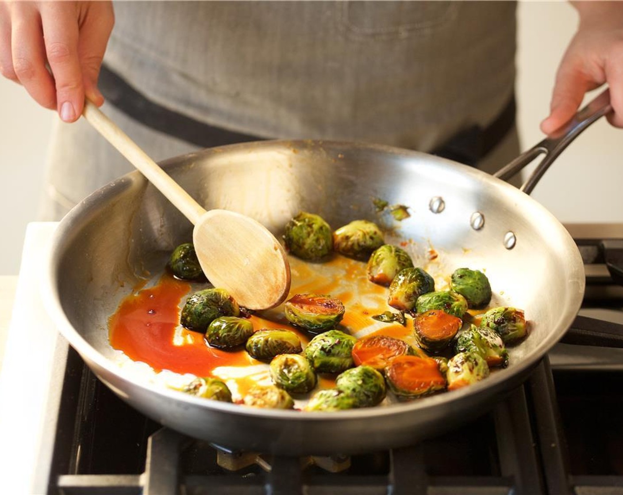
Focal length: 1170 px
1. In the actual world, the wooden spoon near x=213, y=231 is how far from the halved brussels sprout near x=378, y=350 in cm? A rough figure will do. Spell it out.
Twelve centimetres
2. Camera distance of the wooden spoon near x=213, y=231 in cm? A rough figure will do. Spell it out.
Sixty-eight centimetres
